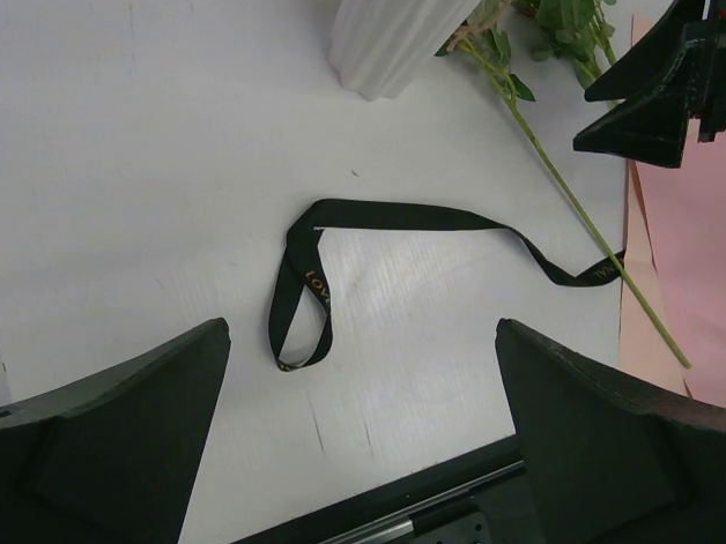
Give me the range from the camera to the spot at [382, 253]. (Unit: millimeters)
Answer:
approx. 400 mm
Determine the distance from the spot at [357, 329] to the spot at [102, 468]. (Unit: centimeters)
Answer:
approx. 31.6 cm
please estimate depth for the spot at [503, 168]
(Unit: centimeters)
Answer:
approx. 43.5 cm
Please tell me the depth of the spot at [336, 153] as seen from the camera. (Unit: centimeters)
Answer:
approx. 39.3 cm
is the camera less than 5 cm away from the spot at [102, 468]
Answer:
nope
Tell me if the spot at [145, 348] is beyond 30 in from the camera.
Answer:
nope
